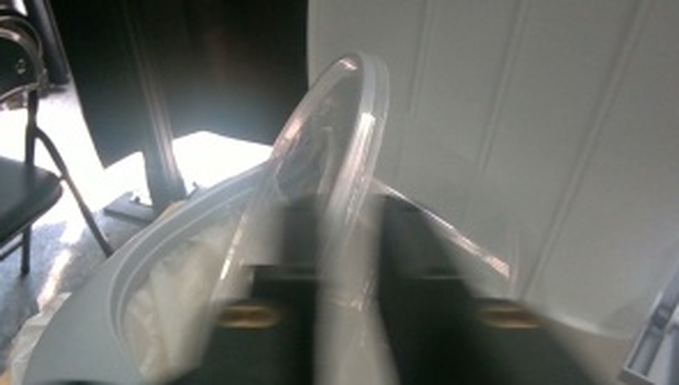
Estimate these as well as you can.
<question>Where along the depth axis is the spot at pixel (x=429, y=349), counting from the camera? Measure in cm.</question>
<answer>8.2</answer>
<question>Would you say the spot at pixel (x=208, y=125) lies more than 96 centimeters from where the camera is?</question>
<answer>yes</answer>
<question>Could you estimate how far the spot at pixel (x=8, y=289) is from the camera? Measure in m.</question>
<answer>1.248</answer>
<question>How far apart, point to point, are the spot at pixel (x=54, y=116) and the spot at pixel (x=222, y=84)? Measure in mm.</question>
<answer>963</answer>
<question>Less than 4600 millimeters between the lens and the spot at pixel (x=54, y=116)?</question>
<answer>yes</answer>
